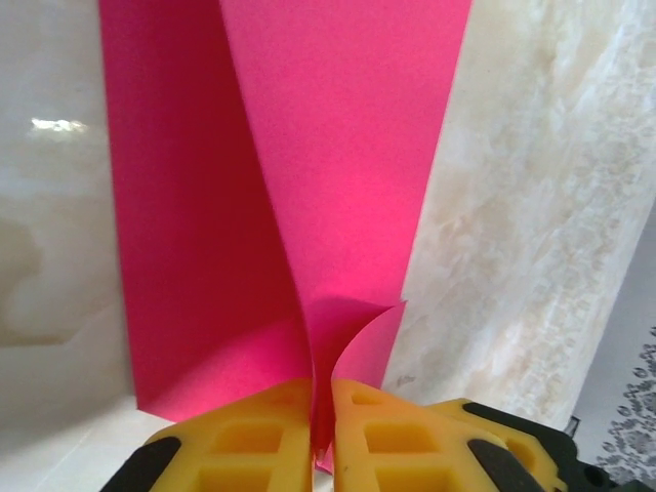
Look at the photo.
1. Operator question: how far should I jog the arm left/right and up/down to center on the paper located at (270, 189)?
0.5 in to the left, then 1.7 in up
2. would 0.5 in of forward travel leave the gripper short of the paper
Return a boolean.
true
